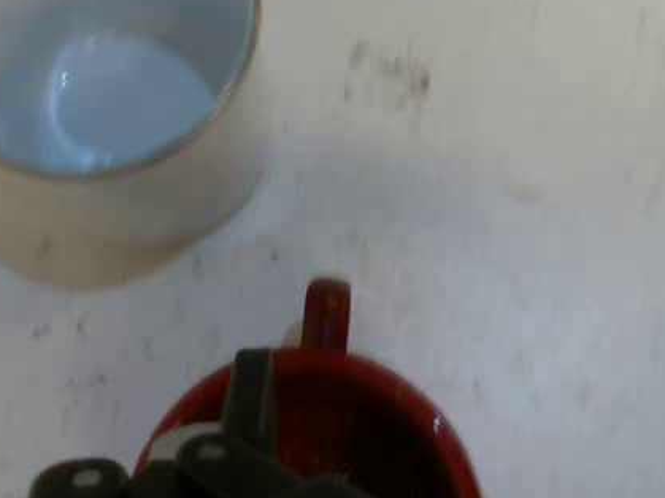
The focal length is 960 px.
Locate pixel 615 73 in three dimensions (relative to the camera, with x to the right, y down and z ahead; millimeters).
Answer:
(110, -69, 378)

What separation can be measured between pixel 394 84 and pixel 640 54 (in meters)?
0.10

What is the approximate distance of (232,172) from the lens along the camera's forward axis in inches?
14.32

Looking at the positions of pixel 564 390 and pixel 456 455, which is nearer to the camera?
pixel 456 455

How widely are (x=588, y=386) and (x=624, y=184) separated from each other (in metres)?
0.08

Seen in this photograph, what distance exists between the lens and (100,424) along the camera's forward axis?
1.162 feet

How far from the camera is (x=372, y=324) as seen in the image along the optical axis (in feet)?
1.18

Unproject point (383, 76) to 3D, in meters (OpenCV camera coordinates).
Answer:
(0.020, -0.069, 0.382)

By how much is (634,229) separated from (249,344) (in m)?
0.15

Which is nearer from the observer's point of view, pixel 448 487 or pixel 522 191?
pixel 448 487

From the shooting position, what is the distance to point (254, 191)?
1.224ft

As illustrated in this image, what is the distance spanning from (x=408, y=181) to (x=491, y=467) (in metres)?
0.11

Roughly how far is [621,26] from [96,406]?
251mm

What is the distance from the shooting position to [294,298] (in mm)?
362

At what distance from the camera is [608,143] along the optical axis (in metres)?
0.37

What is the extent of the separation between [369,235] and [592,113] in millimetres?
99

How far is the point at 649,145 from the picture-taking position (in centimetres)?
37.1

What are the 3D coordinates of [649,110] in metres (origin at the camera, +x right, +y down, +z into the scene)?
(0.122, -0.054, 0.374)

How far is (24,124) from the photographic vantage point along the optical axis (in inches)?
14.28

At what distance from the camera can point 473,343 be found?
355mm

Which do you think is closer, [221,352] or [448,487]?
[448,487]
